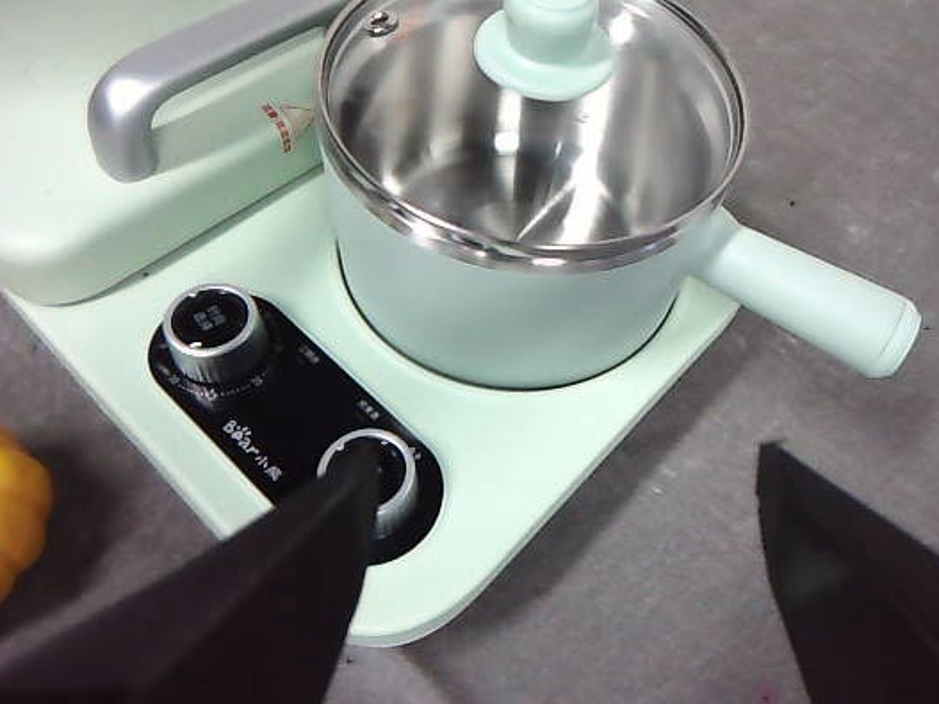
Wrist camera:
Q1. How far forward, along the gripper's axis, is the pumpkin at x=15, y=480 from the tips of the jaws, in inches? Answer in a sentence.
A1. The gripper's remaining advance to be level with the pumpkin at x=15, y=480 is 5.5 inches.

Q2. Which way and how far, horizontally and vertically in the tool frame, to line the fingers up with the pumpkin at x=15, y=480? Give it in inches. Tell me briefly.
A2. You'd move 7.8 inches left and 3.9 inches down.

